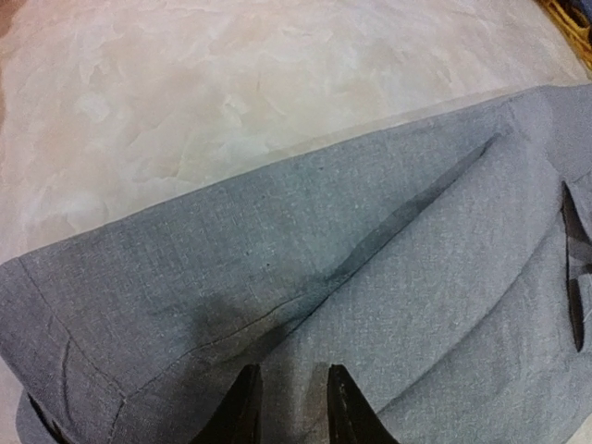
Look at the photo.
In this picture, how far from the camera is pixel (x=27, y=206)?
0.122 m
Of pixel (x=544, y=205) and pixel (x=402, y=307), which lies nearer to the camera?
pixel (x=402, y=307)
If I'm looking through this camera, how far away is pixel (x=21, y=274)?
0.094 m
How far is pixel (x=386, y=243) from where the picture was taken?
0.127 m
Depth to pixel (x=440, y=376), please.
0.107 m
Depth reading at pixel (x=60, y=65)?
0.142 m
